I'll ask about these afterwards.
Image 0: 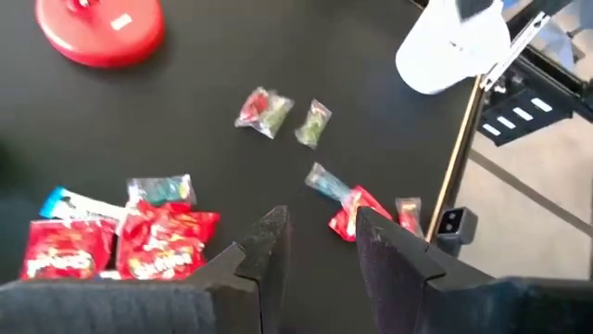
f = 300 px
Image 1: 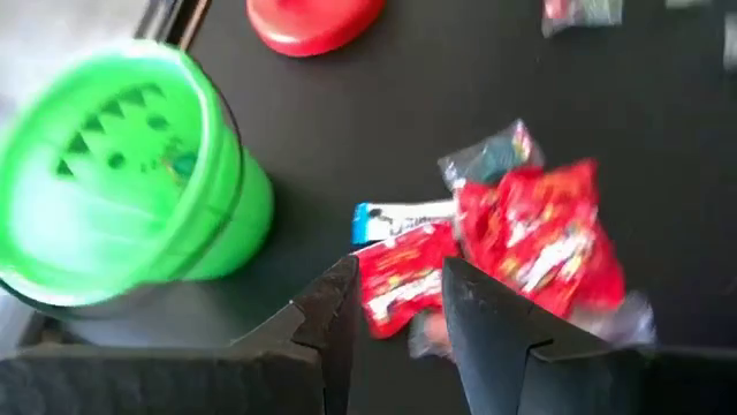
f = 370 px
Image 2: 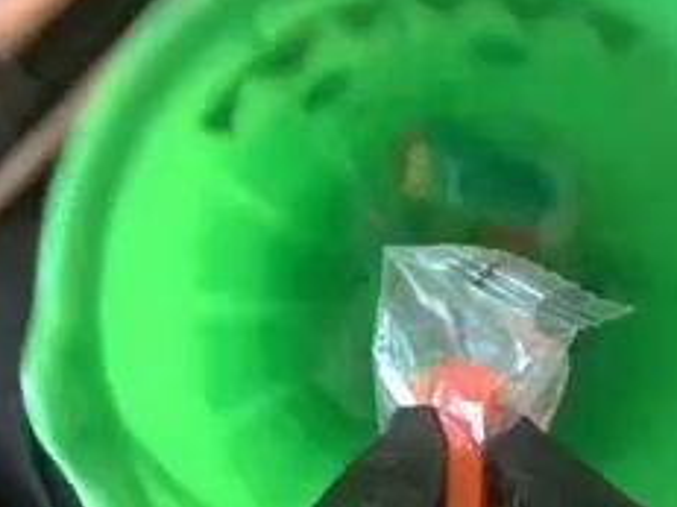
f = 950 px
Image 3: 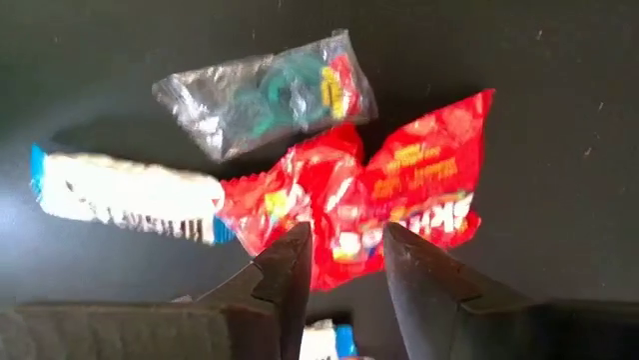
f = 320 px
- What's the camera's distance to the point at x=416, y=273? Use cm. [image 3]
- 7.6 cm
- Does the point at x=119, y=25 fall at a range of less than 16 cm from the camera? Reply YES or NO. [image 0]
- NO
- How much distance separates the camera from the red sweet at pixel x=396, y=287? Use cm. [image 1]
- 27.6 cm
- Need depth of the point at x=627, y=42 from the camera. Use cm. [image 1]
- 29.9 cm
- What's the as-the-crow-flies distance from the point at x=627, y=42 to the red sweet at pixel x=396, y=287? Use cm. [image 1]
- 27.2 cm
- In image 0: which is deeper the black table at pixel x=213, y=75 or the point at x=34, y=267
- The black table at pixel x=213, y=75
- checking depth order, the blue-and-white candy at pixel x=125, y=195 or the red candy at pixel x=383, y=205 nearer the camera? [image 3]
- The red candy
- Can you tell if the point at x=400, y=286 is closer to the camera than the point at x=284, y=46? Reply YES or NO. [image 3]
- YES
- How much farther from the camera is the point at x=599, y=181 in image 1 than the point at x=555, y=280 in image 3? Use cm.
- 10.8 cm
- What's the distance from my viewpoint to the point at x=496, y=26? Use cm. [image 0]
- 47.0 cm
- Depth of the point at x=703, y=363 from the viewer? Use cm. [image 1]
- 3.5 cm
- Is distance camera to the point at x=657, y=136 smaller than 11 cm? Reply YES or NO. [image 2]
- NO
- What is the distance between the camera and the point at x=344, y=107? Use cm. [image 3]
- 11.7 cm
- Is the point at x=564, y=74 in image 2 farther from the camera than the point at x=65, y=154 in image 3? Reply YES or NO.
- YES
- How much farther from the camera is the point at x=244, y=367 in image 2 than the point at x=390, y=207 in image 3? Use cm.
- 13.9 cm
